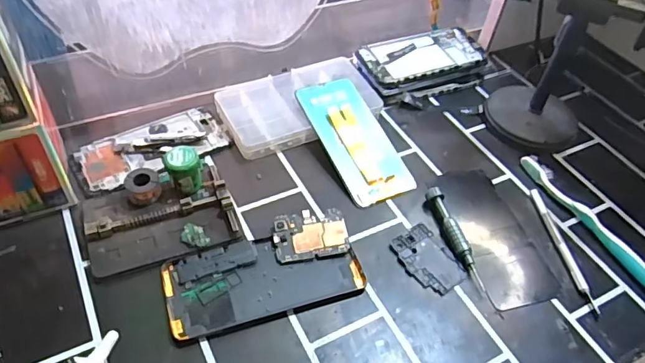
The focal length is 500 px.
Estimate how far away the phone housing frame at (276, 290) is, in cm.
42.9
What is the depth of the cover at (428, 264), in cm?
45.4
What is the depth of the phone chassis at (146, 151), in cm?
52.3
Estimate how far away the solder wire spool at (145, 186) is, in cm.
46.6
